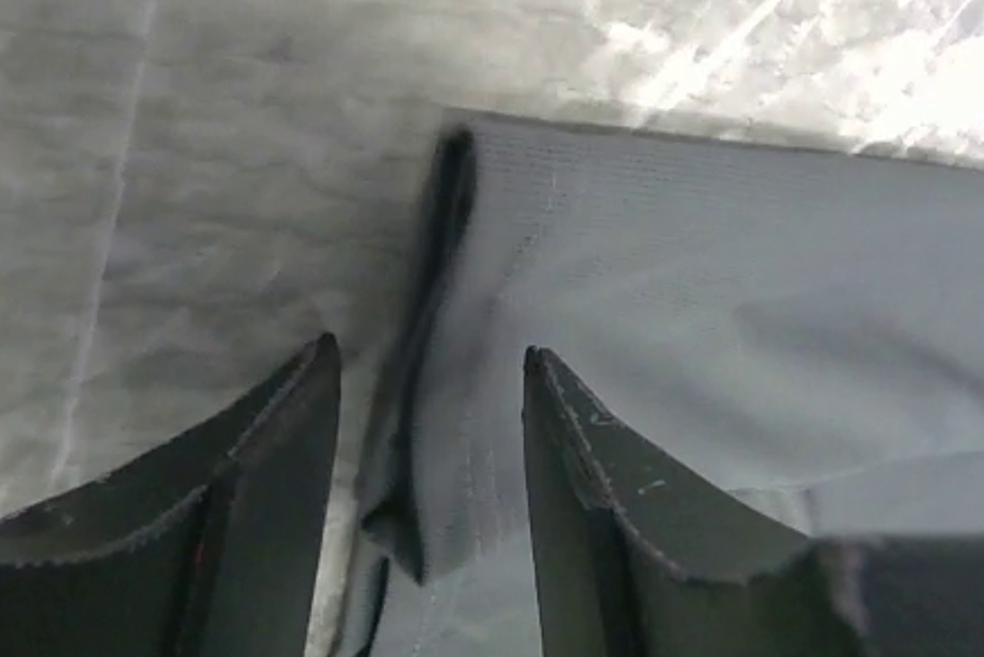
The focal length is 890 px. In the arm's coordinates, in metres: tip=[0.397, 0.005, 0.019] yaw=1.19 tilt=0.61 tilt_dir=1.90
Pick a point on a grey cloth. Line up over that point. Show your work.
Grey cloth: at (876, 344)
Spot straight below the gripper: (421, 354)
Gap right in the picture ~ 0.127 m
Gap up in the picture ~ -0.037 m
Picture right, in the arm's axes = (cos(yaw), sin(yaw)) = (cos(1.19), sin(1.19)) = (0.372, 0.928)
Picture up, in the arm's axes = (-sin(yaw), cos(yaw)) = (-0.928, 0.372)
Move = gap right * picture right + gap up * picture up = 0.127 * (0.372, 0.928) + (-0.037) * (-0.928, 0.372) = (0.082, 0.104) m
New position = tip + move = (0.397, 0.005) + (0.082, 0.104) = (0.479, 0.109) m
Distance to move = sqrt(0.082**2 + 0.104**2) = 0.132 m
Lined up before moving (within 0.02 m)? 0.132 >= 0.02, so no
